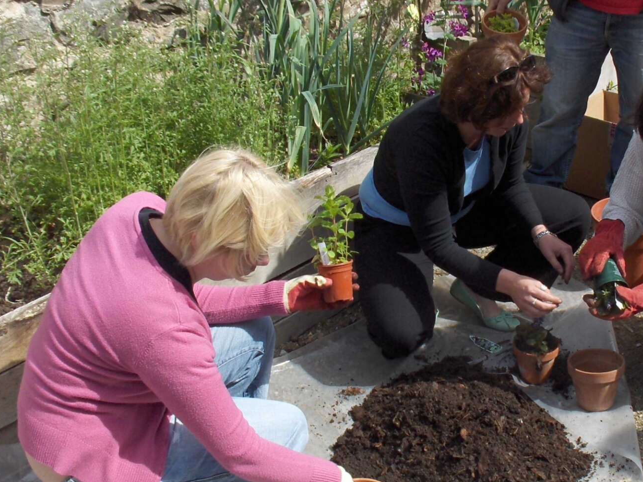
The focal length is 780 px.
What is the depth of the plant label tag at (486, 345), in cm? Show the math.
Endpoints: (469, 337), (502, 350)
Real span ≈ 14.0 cm
Apparent span = √((502 - 469)² + (350 - 337)²) = 35 px
Distance from the camera = focal length × real span / apparent span = 780 × 14.0 / 35 = 312.0 cm
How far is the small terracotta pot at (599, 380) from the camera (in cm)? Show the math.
Endpoints: (595, 348), (595, 412)
Real span ≈ 21.8 cm
Apparent span = 412 - 348 = 64 px
Distance from the camera = focal length × real span / apparent span = 780 × 21.8 / 64 = 265.7 cm
